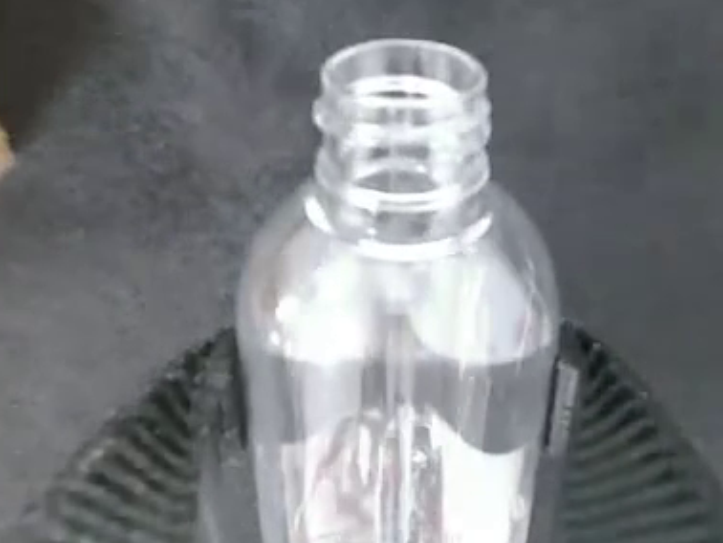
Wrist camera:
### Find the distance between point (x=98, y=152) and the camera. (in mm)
163

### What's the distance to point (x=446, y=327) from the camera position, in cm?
11

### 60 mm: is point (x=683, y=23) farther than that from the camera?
yep

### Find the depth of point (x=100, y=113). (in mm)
159

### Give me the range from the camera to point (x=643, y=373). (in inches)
7

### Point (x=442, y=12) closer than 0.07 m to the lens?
nope

